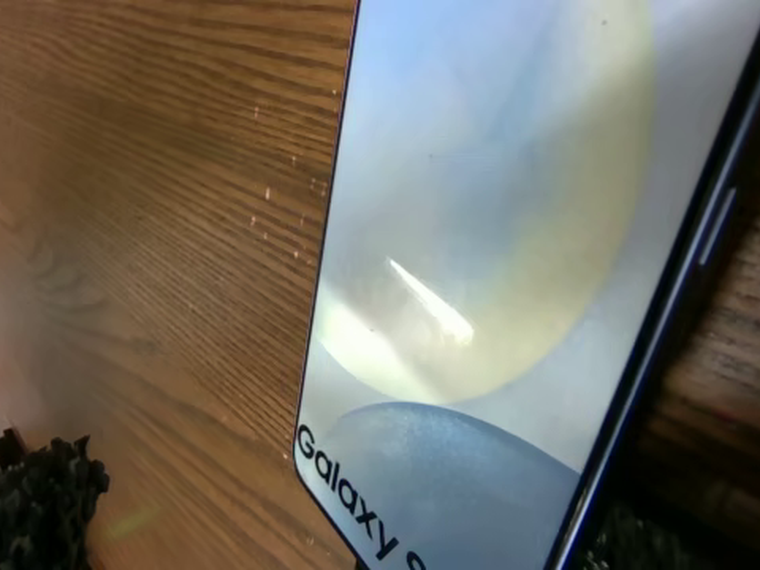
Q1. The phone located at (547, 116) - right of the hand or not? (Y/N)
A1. Y.

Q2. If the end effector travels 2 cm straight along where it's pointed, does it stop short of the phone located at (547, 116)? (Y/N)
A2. N.

